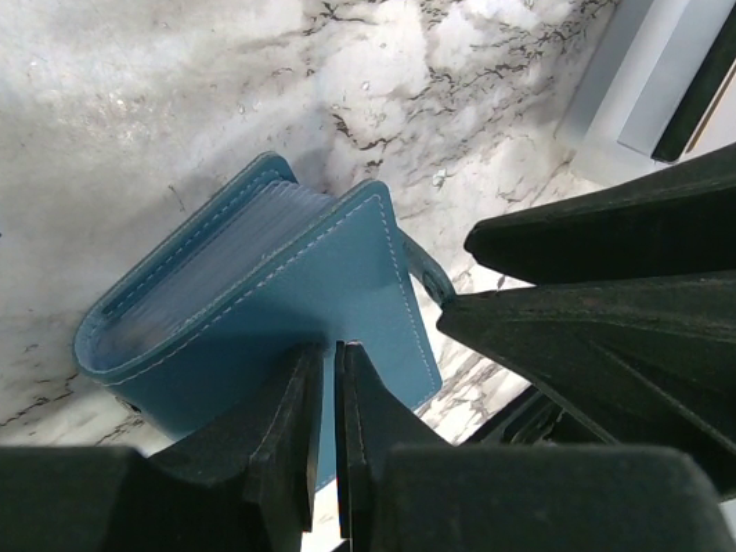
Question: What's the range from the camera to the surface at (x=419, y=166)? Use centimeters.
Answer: Approximately 18.9 cm.

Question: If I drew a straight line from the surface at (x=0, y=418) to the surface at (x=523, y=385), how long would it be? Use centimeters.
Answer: Around 36.4 cm.

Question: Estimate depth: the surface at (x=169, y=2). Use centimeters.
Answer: 10.4 cm.

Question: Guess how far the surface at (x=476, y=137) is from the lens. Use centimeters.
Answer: Around 20.6 cm.

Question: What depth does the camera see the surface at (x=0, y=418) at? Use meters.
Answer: 0.118 m from the camera.

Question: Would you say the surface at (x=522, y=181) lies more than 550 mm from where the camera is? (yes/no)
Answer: No

